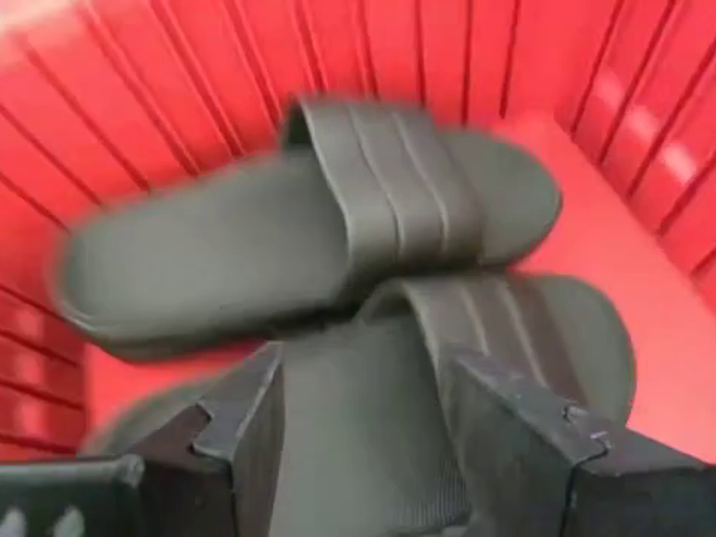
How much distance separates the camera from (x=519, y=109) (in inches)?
13.79

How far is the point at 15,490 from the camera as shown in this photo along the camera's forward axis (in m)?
0.03

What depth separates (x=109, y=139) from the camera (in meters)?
0.26

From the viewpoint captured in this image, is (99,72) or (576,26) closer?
(99,72)

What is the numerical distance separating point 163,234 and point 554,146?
0.26m

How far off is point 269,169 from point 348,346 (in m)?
0.09

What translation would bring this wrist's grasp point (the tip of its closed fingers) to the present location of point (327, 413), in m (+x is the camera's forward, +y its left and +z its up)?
(0.103, 0.015, -0.044)

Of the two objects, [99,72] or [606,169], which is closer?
[99,72]

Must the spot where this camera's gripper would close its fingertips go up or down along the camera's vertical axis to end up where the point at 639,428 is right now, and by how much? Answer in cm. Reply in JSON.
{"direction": "down", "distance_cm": 6.2}

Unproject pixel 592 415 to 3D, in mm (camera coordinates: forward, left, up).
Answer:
(73, -34, -22)

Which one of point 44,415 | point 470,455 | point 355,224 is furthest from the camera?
point 44,415

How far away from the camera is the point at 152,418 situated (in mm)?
190

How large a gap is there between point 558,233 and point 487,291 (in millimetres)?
134

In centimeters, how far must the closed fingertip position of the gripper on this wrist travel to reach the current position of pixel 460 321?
8.5

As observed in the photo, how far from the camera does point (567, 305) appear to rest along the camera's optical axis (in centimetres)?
22.5

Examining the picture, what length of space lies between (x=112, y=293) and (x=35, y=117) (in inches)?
4.02

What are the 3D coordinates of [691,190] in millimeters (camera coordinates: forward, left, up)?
(273, -178, 42)

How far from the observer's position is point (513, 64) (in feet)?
1.07

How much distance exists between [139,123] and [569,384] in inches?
9.76

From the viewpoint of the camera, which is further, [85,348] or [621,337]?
[85,348]

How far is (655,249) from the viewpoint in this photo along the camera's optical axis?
29.6 centimetres

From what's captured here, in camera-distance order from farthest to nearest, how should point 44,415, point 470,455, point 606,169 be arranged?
point 606,169
point 44,415
point 470,455

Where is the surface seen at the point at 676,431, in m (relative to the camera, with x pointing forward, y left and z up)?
(0.253, -0.159, -0.082)

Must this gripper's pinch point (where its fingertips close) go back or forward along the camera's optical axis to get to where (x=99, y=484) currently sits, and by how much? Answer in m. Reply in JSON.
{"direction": "back", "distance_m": 0.076}

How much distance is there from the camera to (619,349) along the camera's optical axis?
0.721ft

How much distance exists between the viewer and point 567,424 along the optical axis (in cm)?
7.0

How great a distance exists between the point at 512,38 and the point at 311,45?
5.22 inches
